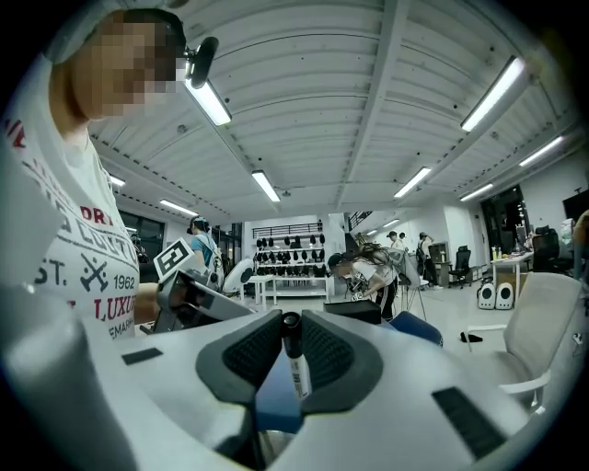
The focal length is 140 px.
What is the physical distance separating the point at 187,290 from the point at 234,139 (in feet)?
7.70

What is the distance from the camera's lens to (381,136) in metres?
1.71

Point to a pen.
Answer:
[294, 361]

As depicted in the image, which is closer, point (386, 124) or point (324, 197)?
point (386, 124)

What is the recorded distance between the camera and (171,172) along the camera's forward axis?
2057 millimetres

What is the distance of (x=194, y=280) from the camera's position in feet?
0.56

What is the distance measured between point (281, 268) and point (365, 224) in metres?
3.48

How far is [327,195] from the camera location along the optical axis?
3629mm

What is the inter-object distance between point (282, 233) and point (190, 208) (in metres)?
2.84

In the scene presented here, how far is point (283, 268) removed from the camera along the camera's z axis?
3.80 m

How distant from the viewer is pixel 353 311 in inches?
20.58

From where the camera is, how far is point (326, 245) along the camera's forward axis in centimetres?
397.4

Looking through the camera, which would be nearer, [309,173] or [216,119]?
[216,119]

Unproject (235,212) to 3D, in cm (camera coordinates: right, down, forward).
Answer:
(-193.9, -84.9, 429.8)

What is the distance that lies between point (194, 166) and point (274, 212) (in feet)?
8.42

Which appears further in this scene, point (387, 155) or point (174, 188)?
point (174, 188)

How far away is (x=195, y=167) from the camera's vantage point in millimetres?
2110

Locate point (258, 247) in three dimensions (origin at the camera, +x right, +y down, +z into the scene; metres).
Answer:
(-1.040, 0.262, 3.901)
